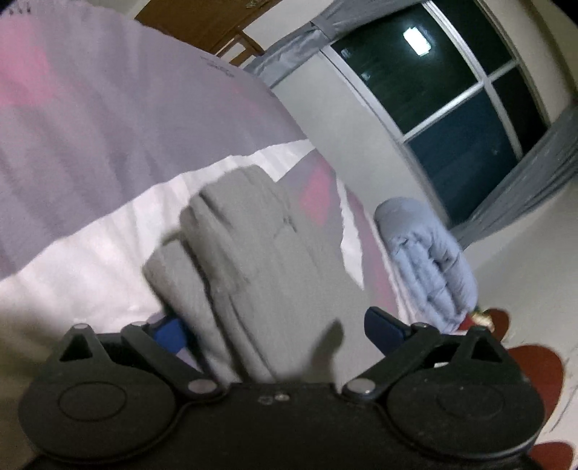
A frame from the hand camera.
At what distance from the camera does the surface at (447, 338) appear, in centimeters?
8.1 cm
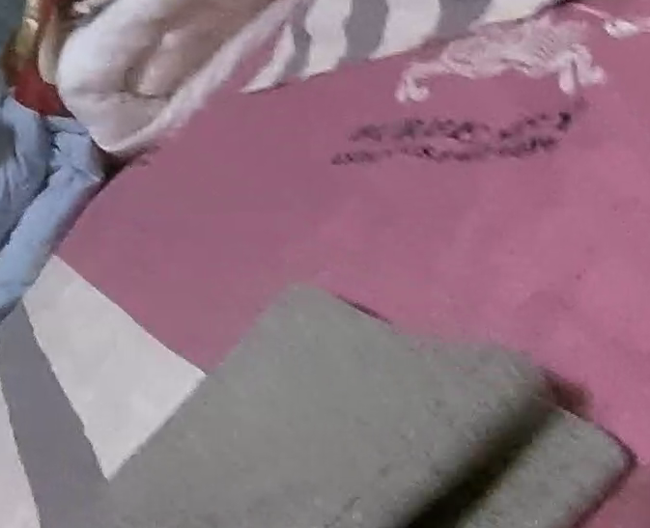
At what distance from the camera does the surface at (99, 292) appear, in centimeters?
53.3 cm
